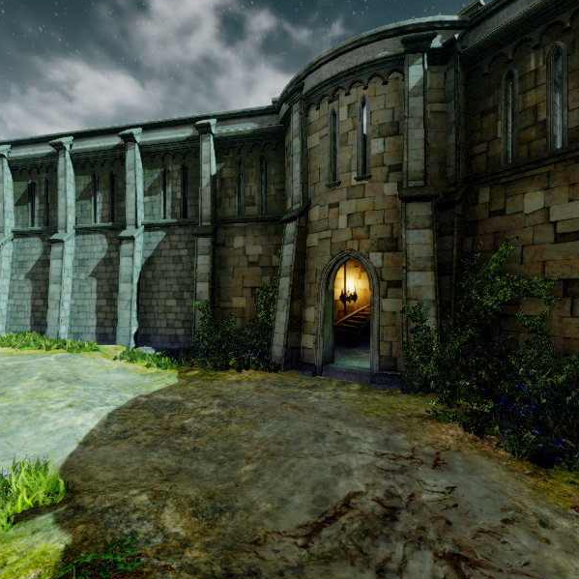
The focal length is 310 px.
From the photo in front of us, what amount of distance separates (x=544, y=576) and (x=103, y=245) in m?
16.7

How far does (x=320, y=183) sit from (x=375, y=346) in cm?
576

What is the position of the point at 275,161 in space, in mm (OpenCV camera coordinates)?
(-624, -5366, 13136)

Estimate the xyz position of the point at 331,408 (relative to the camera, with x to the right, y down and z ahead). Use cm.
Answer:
(91, 263, 680)

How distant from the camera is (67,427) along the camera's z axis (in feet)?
17.1

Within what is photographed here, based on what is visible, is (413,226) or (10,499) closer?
(10,499)

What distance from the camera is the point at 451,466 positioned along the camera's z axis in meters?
4.52

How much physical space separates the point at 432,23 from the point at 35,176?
59.1 ft

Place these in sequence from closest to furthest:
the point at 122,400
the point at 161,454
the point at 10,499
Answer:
1. the point at 10,499
2. the point at 161,454
3. the point at 122,400

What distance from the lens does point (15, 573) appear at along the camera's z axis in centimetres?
226

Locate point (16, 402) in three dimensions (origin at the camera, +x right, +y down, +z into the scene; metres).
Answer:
(-5.34, 2.21, 5.89)

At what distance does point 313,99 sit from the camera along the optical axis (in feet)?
35.7

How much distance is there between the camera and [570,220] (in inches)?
282

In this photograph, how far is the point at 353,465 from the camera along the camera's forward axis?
4.53 metres

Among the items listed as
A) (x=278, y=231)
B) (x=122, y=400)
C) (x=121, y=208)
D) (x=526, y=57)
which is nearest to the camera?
(x=122, y=400)

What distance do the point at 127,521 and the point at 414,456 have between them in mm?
3980

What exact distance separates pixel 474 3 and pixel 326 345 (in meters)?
10.6

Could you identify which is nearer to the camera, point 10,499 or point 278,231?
point 10,499

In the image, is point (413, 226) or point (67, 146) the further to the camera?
point (67, 146)

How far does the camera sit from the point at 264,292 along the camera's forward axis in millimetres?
12661

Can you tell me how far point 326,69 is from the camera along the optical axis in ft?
33.8

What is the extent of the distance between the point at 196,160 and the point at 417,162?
30.5 ft

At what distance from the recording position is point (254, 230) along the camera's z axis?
13.2 m
